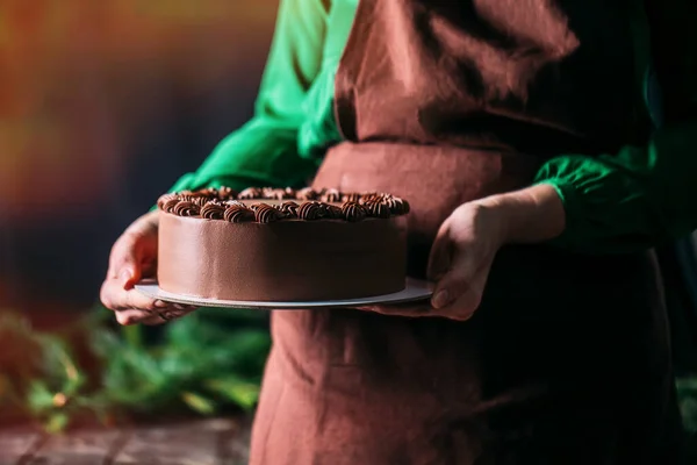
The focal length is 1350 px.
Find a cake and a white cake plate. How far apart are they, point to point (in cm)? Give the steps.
Cake: pixel (280, 243), depth ≈ 115.8 cm
White cake plate: pixel (385, 299), depth ≈ 113.6 cm
Gap across the image ≈ 10.1 cm
Depth gap = 115.8 − 113.6 = 2.2 cm
Total distance = √(gap across the image² + depth gap²) = √(10.1² + 2.2²) = 10.3 cm
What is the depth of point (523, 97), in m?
1.256
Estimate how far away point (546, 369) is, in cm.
126.5
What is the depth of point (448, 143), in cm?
128.6
